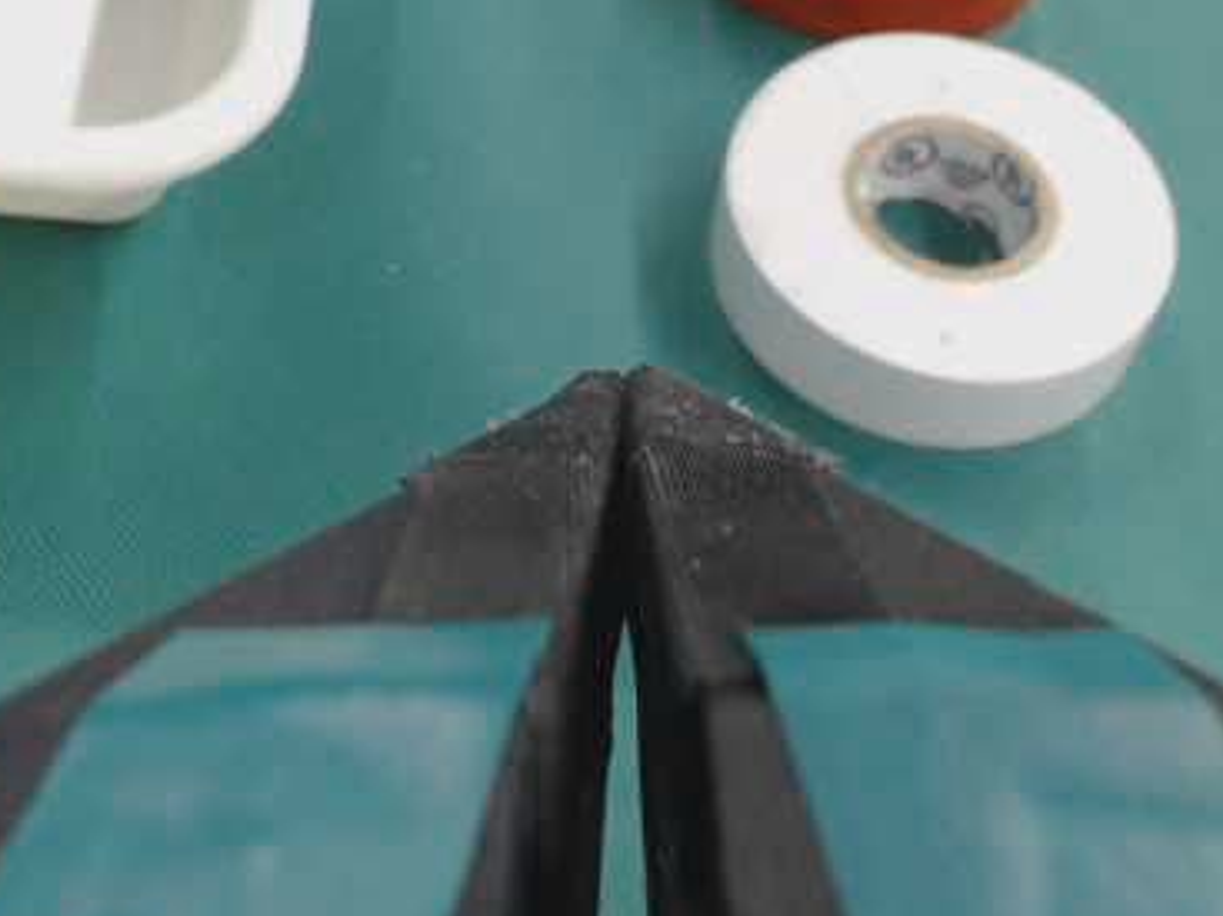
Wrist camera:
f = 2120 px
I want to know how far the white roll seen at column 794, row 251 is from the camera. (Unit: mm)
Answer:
approximately 265 mm
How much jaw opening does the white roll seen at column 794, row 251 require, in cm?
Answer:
approximately 5.8 cm
